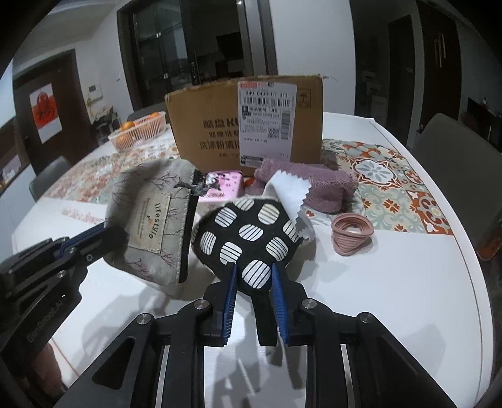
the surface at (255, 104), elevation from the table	11.4 cm
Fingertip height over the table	4.3 cm
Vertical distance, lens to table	15.7 cm
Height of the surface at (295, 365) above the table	0.0 cm
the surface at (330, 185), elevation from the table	4.2 cm
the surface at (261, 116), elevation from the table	9.8 cm
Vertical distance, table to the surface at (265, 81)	14.5 cm
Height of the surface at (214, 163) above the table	2.5 cm
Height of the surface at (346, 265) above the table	0.0 cm
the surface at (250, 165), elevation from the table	2.3 cm
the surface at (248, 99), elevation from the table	12.3 cm
